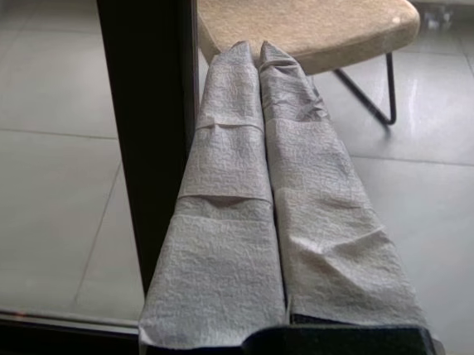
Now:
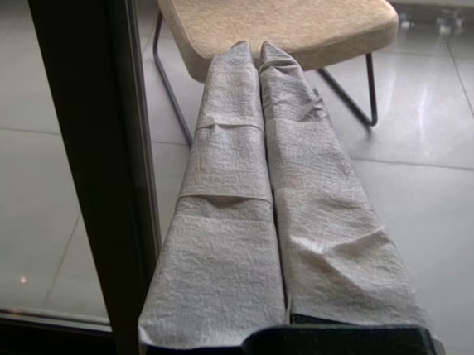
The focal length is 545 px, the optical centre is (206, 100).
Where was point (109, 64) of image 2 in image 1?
[174, 66]
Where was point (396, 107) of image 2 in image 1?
[414, 105]
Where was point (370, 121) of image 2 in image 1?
[388, 120]
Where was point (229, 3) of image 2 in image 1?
[249, 3]
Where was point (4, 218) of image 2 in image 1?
[26, 222]
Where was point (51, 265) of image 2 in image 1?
[76, 268]
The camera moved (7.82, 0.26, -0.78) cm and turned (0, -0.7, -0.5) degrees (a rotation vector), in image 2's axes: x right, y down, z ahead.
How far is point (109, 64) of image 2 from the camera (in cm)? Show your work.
Same point in image 1: (174, 66)
Lens distortion: small
Corrected for the turn = (174, 66) rotated by (0, 0.7, 0.5) degrees = (181, 66)
Shift in x = 181 − 109 = 72 px
Pixels from centre = 181 − 206 = -25 px
Depth = (focal length × move right − pixels from centre × move ahead) / shift = (545 × 7.82 − (-25) × (-0.78)) / 72 = (4261.9 − 19.5) / 72 = 4242.4 / 72 = 58.9 cm
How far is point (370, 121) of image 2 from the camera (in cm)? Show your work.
Same point in image 1: (388, 120)
Lens distortion: small
Corrected for the turn = (388, 120) rotated by (0, 0.7, 0.5) degrees = (395, 122)
Shift in x = 395 − 370 = 25 px
Pixels from centre = 395 − 206 = 189 px
Depth = (focal length × move right − pixels from centre × move ahead) / shift = (545 × 7.82 − 189 × (-0.78)) / 25 = (4261.9 − (-147.42)) / 25 = 4409.32 / 25 = 176.4 cm
